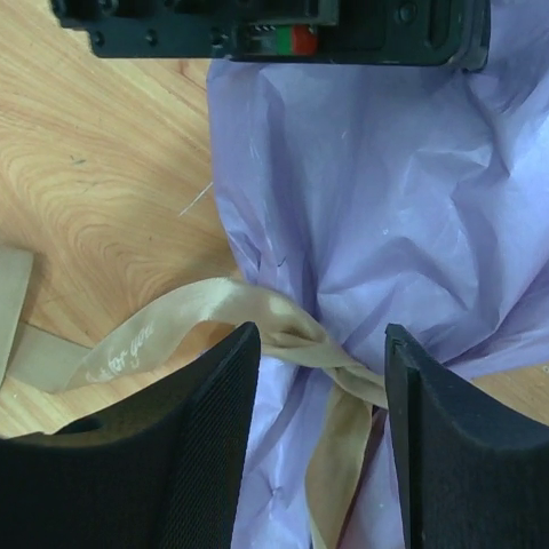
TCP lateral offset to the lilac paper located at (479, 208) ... 46 mm right
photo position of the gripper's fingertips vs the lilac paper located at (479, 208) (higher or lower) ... lower
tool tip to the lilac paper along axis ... 25 mm
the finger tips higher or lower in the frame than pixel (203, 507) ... higher
